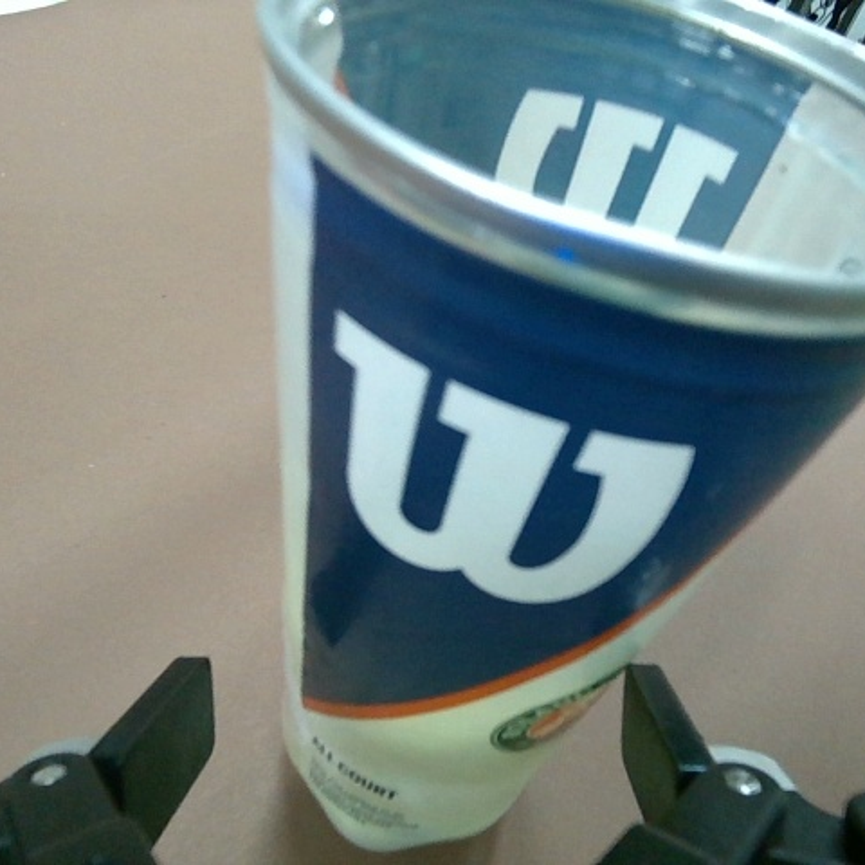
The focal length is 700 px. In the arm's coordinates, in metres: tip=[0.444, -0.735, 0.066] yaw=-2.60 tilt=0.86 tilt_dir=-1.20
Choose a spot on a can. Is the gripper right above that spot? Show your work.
Can: pixel (608, 247)
Going straight down, the gripper lands at: (390, 792)
Offset right in the picture ≈ 0.001 m
Offset up in the picture ≈ -0.011 m (measured in the arm's xy plane; from this camera angle, the point appears above the landing spot)
Picture right, in the arm's axes = (cos(yaw), sin(yaw)) = (cos(-2.60), sin(-2.60)) = (-0.857, -0.516)
Picture up, in the arm's axes = (-sin(yaw), cos(yaw)) = (0.516, -0.857)
Move = offset right × picture right + offset up × picture up = 0.001 × (-0.857, -0.516) + (-0.011) × (0.516, -0.857) = (-0.007, 0.009) m
New position = tip + move = (0.444, -0.735) + (-0.007, 0.009) = (0.437, -0.726) m
Distance to move = √((-0.007)² + 0.009²) = 0.011 m
Lined up (within 0.02 m)? 0.011 < 0.02, so yes
